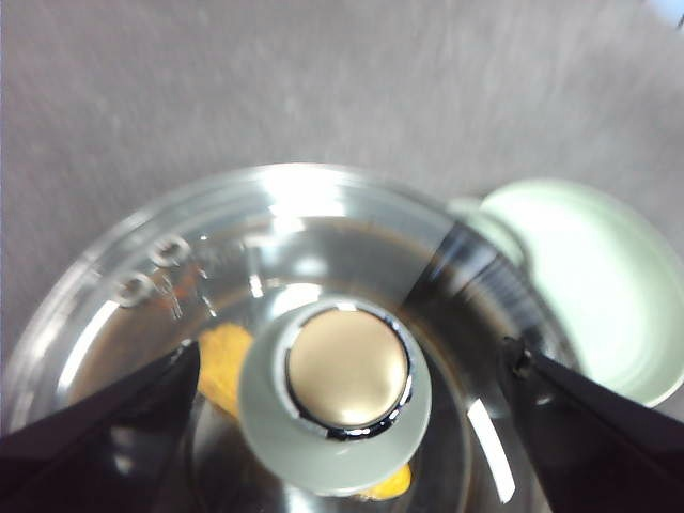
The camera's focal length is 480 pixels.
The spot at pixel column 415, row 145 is 0.0 in above the tabletop.
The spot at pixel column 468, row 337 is 3.7 in above the tabletop.
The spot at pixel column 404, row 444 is 6.8 in above the tabletop.
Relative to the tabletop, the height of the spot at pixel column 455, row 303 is 4.1 in.
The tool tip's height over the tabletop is 8.5 in.
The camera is 13.5 in above the tabletop.
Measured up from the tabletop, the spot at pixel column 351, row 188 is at 5.5 in.
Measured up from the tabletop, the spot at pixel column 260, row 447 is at 6.5 in.
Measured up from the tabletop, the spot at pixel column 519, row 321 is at 5.0 in.
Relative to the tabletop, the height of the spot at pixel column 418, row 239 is 5.0 in.
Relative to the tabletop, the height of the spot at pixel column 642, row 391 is 0.9 in.
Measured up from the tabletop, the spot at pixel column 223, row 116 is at 0.0 in.
